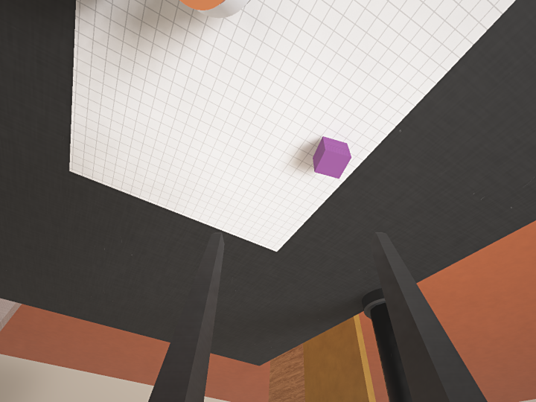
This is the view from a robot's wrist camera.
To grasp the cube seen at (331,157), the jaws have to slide right.
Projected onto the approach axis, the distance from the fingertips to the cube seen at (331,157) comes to 15 cm.
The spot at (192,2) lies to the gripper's left.
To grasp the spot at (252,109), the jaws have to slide left.
